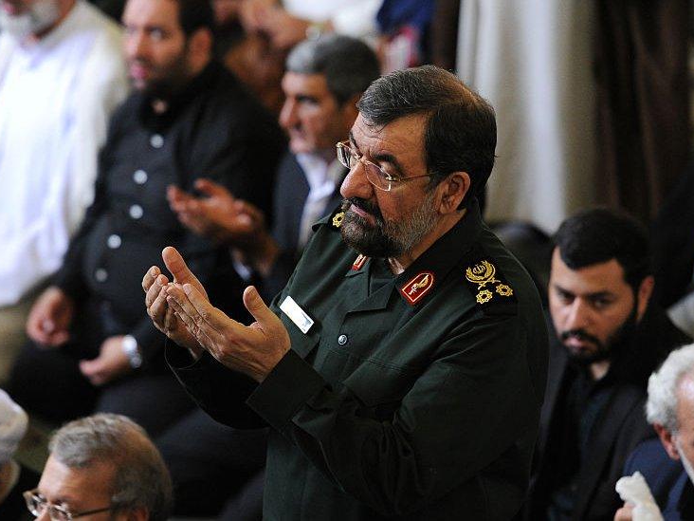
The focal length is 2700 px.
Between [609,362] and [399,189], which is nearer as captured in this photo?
[399,189]

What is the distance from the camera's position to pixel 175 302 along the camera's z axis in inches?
159

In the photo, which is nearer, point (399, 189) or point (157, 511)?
point (399, 189)

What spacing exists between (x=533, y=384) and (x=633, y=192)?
4.75 metres

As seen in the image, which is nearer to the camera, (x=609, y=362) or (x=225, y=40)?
(x=609, y=362)

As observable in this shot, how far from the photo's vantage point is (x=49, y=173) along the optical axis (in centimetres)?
932

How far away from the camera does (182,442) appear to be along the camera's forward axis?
7519 millimetres

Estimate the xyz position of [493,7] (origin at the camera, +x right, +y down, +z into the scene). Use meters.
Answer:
(0.48, -0.83, 8.82)

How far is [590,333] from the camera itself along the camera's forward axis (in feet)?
21.8

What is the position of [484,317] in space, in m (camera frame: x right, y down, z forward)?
(0.21, 0.09, 4.11)

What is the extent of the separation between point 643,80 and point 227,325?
4.96 meters

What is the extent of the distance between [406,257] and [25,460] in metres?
2.42

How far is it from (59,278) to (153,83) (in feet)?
2.53

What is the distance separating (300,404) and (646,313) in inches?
116

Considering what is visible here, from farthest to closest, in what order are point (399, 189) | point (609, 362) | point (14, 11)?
1. point (14, 11)
2. point (609, 362)
3. point (399, 189)

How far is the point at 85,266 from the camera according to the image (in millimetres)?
8843

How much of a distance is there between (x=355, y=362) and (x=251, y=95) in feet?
14.7

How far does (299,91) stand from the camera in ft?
26.5

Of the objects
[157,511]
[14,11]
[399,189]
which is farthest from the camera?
[14,11]

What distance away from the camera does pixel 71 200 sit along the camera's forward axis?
919cm

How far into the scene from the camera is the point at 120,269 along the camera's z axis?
338 inches

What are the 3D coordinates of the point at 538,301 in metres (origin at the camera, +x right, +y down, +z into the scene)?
(0.31, 0.07, 4.33)

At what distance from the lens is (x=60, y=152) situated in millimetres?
9277
